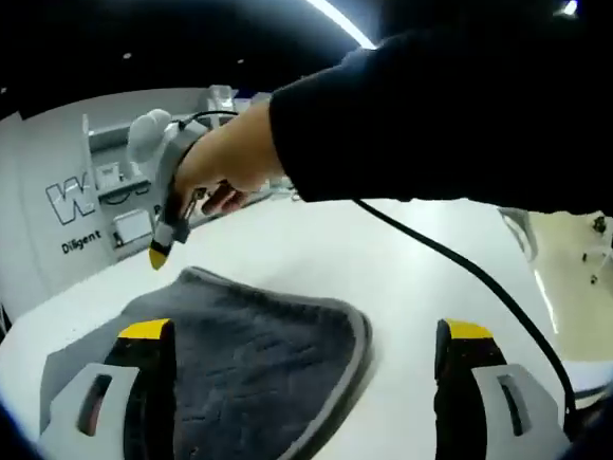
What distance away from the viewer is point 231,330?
0.651 ft

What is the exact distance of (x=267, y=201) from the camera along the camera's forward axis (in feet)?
4.320

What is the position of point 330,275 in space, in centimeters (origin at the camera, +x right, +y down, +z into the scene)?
(3.2, 6.1, 29.8)

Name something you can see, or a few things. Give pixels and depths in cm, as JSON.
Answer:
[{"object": "table", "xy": [426, 278], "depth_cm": 22.6}, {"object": "towel", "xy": [236, 368], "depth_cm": 15.1}]

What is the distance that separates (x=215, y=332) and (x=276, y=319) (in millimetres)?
68

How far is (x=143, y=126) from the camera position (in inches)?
6.05

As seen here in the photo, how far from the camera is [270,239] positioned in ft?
1.759

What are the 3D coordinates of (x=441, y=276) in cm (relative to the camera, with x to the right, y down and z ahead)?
(15.3, 5.4, 21.9)

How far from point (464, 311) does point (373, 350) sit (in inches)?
3.62

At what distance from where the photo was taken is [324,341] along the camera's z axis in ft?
0.525

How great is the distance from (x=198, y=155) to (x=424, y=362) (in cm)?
24.2

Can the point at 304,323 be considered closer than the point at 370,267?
Yes

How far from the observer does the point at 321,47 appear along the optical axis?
2.783m

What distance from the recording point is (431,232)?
338 mm

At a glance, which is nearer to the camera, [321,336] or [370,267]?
[321,336]

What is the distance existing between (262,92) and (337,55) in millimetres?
1624

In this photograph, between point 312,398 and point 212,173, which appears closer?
point 312,398

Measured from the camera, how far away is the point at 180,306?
25.7 centimetres
